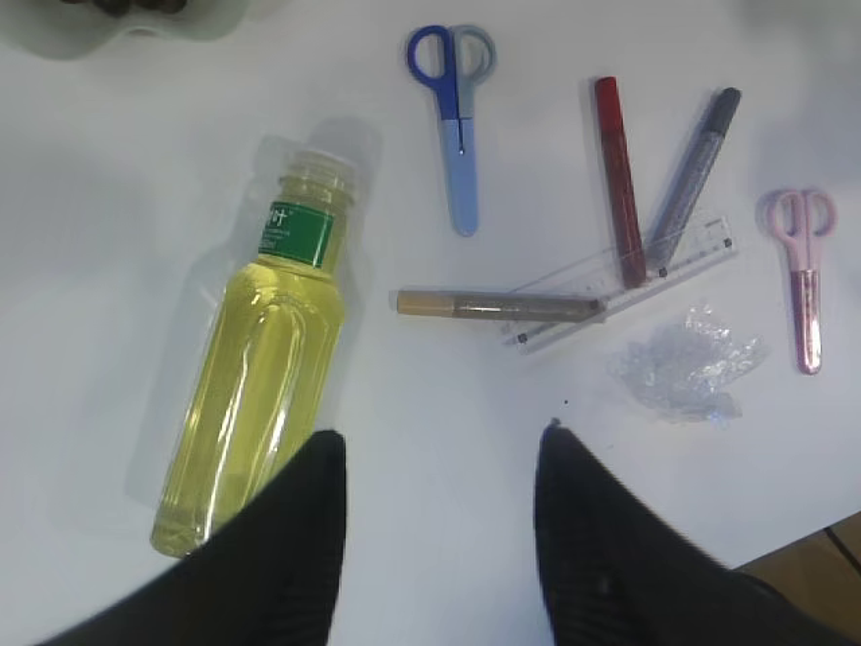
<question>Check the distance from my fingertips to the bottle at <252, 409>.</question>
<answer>Approximately 20.7 centimeters.</answer>
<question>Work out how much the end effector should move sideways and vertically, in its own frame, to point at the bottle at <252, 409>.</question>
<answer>Left 8.7 centimeters, down 8.5 centimeters.</answer>
